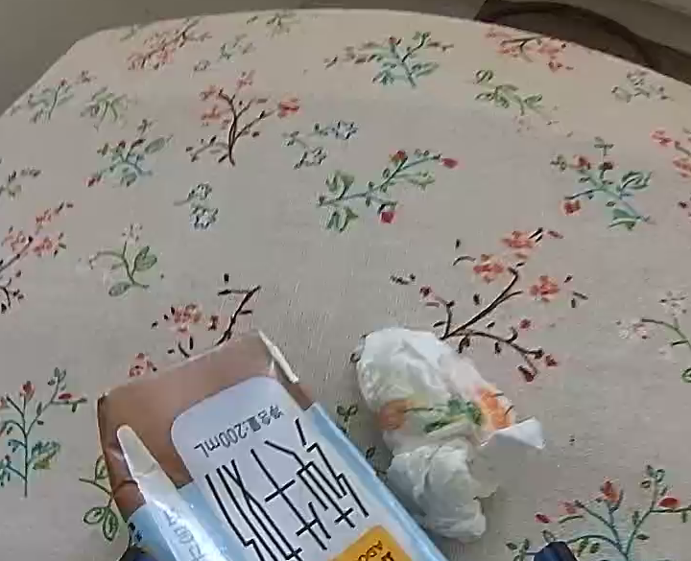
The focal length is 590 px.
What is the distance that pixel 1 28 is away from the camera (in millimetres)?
430

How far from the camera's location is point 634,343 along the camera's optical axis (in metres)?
0.173

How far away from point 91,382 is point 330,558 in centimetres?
11.9

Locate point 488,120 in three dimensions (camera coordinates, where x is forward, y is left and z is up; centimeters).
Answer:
(23.0, -5.7, 6.7)

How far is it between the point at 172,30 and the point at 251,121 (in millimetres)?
132

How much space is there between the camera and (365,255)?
0.657 feet

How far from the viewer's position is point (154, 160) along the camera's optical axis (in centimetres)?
24.9

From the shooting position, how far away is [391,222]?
207mm

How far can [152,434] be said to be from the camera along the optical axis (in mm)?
126

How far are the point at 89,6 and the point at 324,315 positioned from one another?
50.2 centimetres

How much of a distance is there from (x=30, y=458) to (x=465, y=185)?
18.3 centimetres

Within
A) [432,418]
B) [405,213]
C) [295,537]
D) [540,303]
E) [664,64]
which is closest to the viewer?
[295,537]

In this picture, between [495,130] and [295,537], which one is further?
[495,130]

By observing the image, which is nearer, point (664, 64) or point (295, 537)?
point (295, 537)

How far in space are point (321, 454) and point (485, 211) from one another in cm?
11.5

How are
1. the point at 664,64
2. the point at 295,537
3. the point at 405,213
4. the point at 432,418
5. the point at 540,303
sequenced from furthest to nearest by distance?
the point at 664,64
the point at 405,213
the point at 540,303
the point at 432,418
the point at 295,537

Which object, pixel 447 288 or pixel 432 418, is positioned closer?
pixel 432 418

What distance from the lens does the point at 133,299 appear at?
0.206m

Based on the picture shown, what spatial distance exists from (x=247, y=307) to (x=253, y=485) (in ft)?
0.275

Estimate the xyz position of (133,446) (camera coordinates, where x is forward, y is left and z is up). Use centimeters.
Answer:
(12.3, 4.8, -3.6)

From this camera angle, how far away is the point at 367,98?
245 mm

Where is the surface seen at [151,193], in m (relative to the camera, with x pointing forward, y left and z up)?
(0.236, 0.080, 0.039)

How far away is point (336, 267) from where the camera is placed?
199 millimetres
